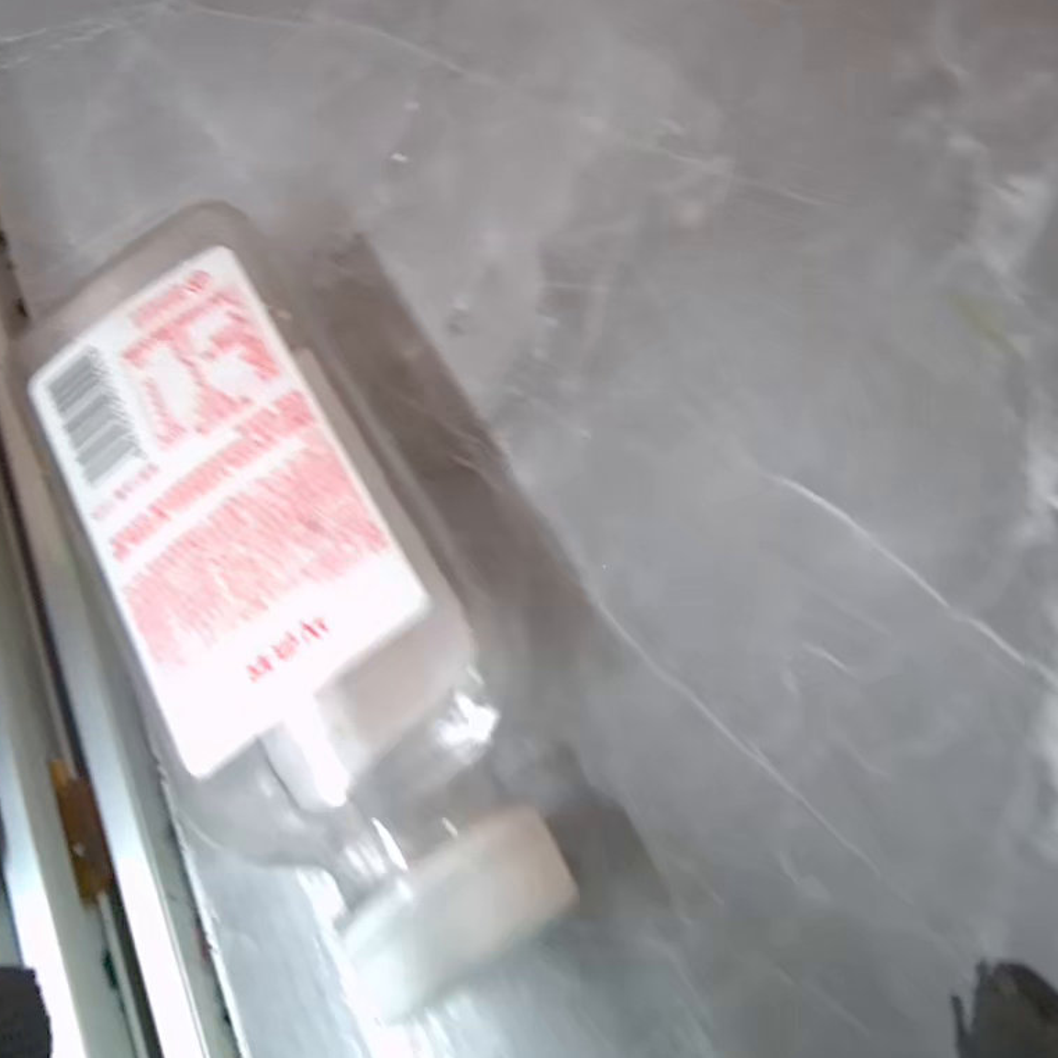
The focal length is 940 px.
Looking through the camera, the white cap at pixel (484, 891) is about 0.151 m away.
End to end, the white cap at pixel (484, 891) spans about 0.039 m.
